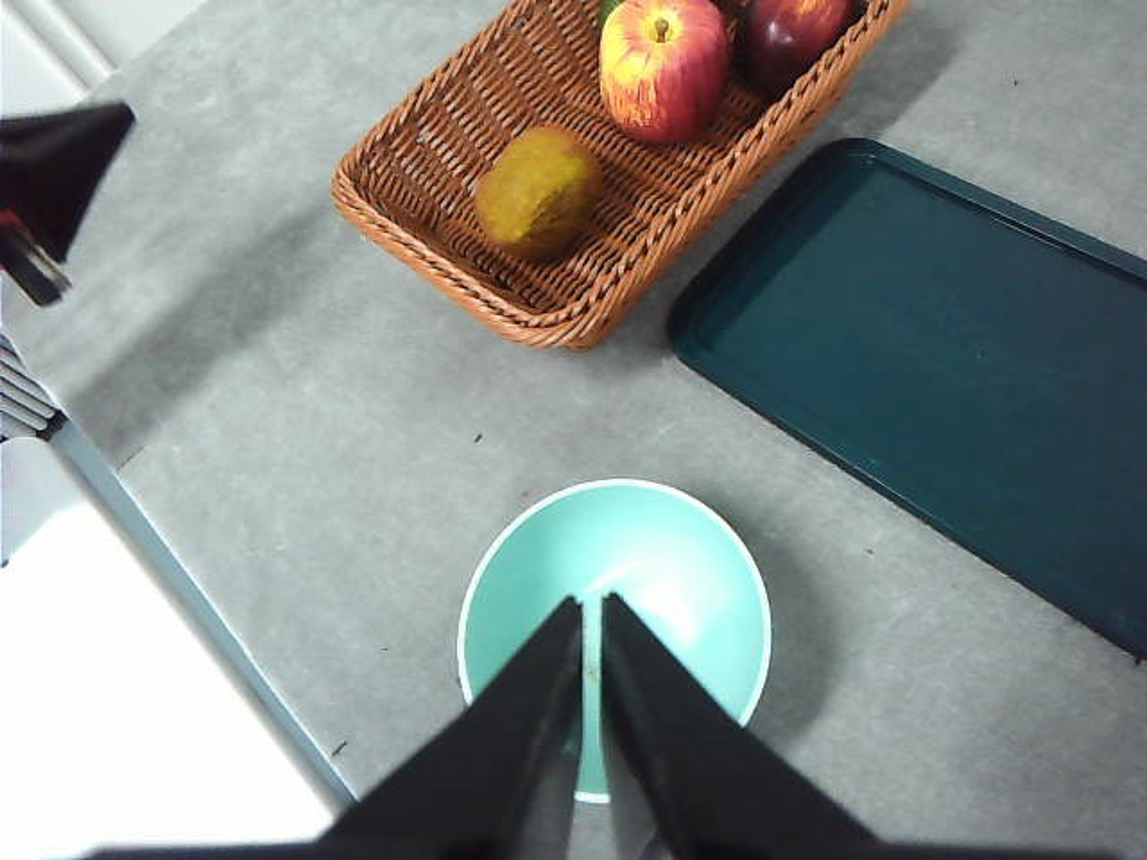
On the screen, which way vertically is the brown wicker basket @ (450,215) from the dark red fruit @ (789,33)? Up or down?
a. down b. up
a.
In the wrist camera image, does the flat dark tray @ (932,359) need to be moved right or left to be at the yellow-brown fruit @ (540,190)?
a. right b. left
b.
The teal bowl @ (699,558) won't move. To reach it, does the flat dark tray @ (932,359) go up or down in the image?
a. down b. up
a.
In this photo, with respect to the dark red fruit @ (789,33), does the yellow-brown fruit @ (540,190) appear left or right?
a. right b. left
b.
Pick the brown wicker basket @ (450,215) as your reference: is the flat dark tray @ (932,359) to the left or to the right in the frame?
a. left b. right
b.
